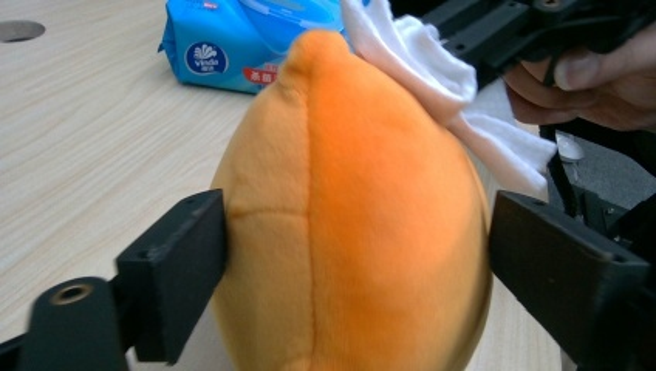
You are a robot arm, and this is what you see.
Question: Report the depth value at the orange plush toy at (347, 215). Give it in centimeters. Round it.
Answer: Somewhere near 7 cm.

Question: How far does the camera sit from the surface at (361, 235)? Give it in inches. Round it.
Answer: Around 3 in.

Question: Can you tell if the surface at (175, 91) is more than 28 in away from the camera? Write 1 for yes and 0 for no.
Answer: 0

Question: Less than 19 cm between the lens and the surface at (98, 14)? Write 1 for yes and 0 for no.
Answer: 0

